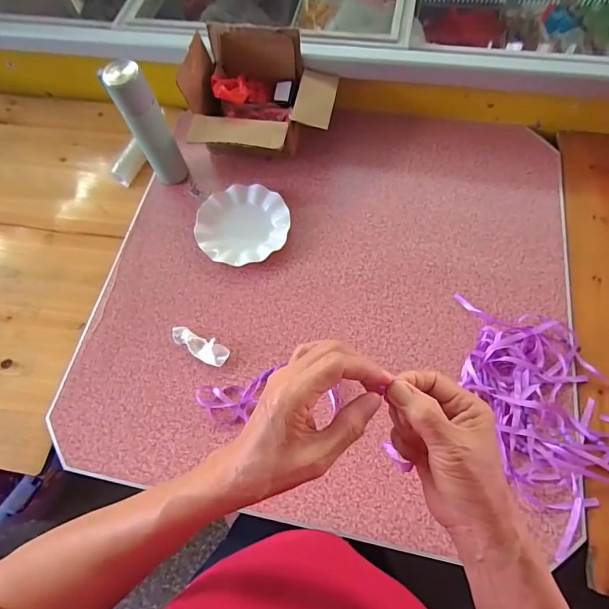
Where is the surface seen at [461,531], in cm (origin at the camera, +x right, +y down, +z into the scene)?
(11.1, 16.1, 28.5)

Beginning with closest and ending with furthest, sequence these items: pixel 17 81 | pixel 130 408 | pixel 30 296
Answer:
pixel 130 408 → pixel 30 296 → pixel 17 81

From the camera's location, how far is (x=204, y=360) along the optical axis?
0.690m

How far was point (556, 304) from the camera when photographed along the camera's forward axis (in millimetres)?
692

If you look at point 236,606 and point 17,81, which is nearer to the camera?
point 236,606

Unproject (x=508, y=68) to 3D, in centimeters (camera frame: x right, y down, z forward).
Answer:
(41.1, -47.5, 80.8)

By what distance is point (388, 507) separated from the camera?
1.926 feet

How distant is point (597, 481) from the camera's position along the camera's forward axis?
1.890ft

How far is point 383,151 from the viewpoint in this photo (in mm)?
853

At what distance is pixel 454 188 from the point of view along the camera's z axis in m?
0.807

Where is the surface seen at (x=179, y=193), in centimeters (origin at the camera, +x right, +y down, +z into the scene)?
(-26.0, -23.1, 83.5)

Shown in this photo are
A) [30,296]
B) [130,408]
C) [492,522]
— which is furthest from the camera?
[30,296]

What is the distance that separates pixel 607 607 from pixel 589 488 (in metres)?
0.756

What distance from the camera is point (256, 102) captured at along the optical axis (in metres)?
0.813

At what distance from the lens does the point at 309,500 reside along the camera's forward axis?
599 millimetres

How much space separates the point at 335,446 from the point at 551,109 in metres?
0.883

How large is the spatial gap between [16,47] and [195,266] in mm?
753

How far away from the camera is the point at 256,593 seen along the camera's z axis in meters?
0.296

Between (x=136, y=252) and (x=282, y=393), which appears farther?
(x=136, y=252)

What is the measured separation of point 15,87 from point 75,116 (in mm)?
207

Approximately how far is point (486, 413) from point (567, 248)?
593mm

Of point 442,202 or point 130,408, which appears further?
point 442,202

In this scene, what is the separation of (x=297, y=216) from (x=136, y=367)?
0.410m
